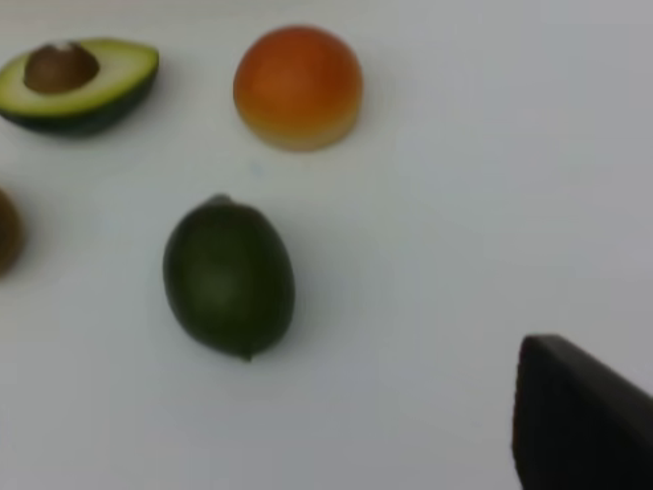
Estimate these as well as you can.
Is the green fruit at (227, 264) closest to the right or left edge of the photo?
left
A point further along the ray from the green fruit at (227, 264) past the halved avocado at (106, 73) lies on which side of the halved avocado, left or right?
left
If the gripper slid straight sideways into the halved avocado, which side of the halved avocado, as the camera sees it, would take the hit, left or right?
right
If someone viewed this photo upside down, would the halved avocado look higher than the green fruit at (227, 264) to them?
no
